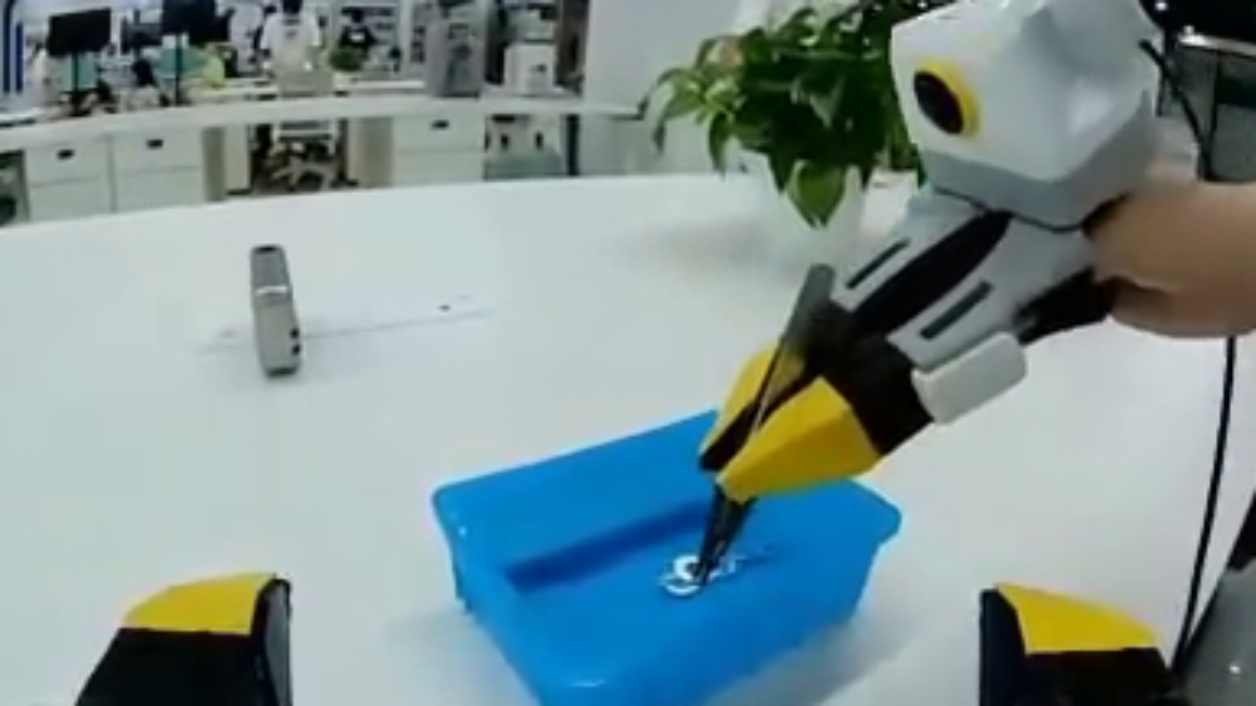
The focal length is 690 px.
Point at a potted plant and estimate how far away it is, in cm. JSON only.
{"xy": [795, 95], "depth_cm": 70.7}
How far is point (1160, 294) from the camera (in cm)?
18.2
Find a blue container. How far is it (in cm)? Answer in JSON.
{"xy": [564, 544], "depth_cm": 29.8}
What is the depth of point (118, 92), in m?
4.149
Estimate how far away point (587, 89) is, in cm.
371.6
